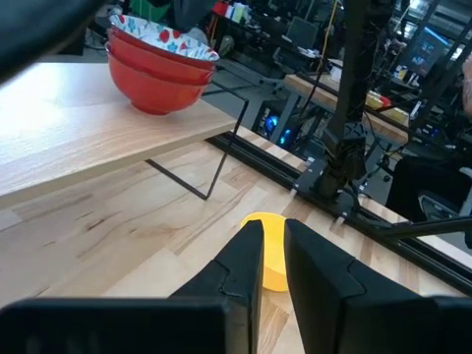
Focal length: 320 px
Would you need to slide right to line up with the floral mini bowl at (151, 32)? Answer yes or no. No
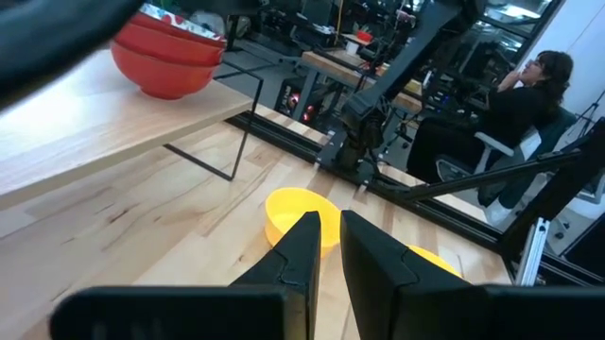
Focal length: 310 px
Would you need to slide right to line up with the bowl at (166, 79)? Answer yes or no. No
